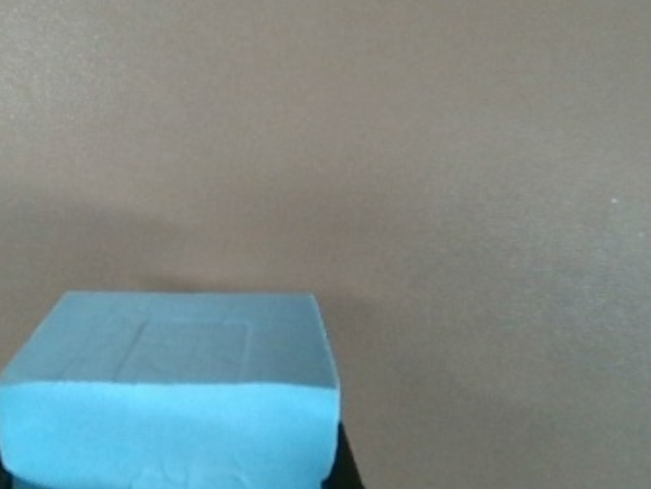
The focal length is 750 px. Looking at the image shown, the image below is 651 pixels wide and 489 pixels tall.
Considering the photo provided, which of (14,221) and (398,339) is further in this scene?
(398,339)

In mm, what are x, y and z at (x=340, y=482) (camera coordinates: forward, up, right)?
(135, -41, 2)

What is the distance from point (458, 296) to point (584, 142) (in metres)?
0.064

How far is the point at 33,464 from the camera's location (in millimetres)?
129

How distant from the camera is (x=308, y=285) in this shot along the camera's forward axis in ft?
0.813

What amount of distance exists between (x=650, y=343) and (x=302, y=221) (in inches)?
4.86

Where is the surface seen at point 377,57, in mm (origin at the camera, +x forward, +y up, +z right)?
(240, 60, 16)

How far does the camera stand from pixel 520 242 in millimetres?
256

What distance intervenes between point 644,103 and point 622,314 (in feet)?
0.227

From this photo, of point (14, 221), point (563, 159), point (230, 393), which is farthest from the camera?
point (563, 159)

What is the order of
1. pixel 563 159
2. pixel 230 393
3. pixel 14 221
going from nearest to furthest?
pixel 230 393, pixel 14 221, pixel 563 159

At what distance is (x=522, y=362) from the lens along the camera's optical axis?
0.262 metres

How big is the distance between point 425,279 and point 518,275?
0.031 metres

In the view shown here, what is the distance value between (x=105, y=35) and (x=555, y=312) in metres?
0.172

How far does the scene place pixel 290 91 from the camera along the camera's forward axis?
0.237 meters

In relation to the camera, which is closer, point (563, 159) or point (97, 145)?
point (97, 145)

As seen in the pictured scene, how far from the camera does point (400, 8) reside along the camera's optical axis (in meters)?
0.238

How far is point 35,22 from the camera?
222 millimetres

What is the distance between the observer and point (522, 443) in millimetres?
266

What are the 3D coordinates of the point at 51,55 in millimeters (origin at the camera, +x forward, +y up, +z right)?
(225, 60, -87)

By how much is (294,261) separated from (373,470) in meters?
0.076

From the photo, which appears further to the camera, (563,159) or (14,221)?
(563,159)

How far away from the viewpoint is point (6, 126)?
22.6cm
